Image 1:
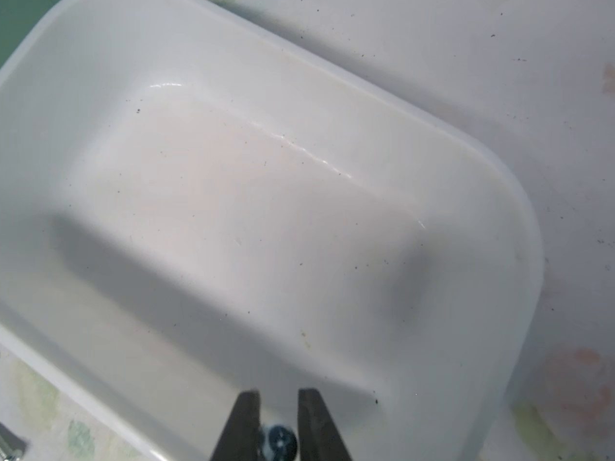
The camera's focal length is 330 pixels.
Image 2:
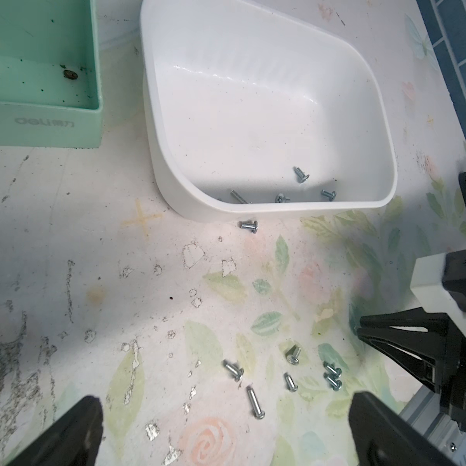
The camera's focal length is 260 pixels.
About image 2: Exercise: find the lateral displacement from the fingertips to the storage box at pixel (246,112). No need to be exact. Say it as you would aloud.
right two centimetres
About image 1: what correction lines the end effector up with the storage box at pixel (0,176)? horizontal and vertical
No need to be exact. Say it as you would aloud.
left fourteen centimetres, then up three centimetres
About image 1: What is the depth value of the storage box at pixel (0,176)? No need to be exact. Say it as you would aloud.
seventeen centimetres
